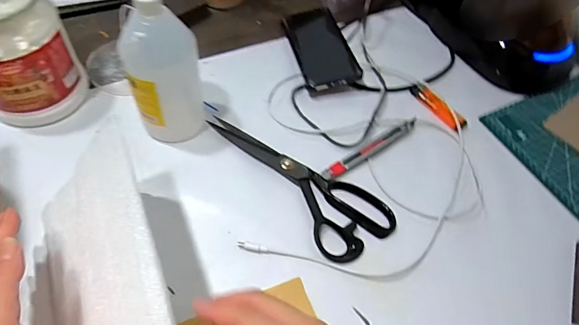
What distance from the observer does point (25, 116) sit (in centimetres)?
47.9

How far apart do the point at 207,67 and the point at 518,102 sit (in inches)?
17.03

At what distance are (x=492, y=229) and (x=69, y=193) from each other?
1.452ft

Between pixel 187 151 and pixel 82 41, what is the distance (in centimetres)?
25.9

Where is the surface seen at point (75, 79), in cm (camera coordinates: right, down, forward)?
(-25.5, -9.9, 48.2)

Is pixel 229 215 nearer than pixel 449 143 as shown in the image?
Yes

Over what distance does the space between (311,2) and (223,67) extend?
0.205 m

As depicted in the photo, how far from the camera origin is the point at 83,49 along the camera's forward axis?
573 millimetres

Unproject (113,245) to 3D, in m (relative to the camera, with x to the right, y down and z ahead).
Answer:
(-0.136, 0.064, 0.312)

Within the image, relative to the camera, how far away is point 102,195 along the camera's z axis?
33.5 cm

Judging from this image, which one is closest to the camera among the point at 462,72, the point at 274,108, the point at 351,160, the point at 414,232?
the point at 414,232

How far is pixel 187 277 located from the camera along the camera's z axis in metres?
0.393

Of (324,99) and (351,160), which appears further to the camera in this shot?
(324,99)

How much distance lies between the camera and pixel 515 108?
55.7 cm

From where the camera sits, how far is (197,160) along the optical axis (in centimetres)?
47.1

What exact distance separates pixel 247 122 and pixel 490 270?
0.323 meters

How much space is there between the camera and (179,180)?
453mm

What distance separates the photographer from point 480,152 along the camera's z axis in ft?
1.669

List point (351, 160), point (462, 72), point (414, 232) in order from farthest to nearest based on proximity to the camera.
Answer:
point (462, 72) → point (351, 160) → point (414, 232)

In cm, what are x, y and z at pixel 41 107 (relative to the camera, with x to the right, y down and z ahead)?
(-28.4, -6.3, 46.4)

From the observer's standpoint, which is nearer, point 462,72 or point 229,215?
point 229,215

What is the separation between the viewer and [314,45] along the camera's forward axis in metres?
0.578

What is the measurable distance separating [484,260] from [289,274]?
211 mm
